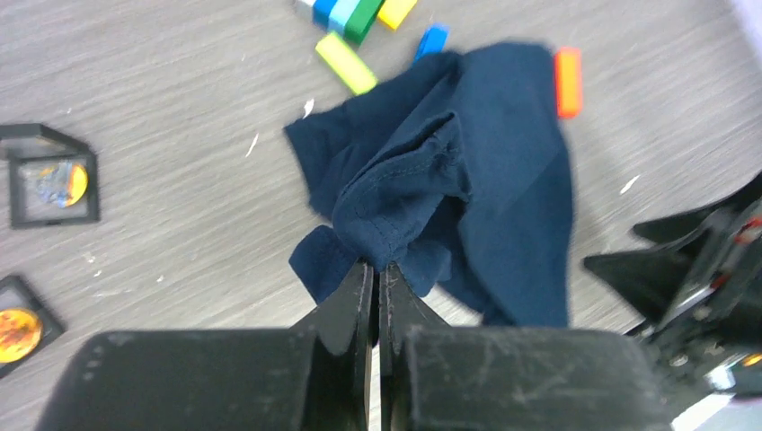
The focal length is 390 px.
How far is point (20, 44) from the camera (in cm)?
37.4
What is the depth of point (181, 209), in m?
0.38
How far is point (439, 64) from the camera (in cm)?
40.7
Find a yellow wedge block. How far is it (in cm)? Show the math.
Position in the image: (332, 47)
Endpoints: (323, 38), (369, 90)
Apparent size = sqrt((369 - 323)**2 + (90 - 38)**2) = 69 px
True size ~ 7.4 cm
Distance from the camera = focal length * true size / apparent size = 390 * 7.4 / 69 = 41.8 cm
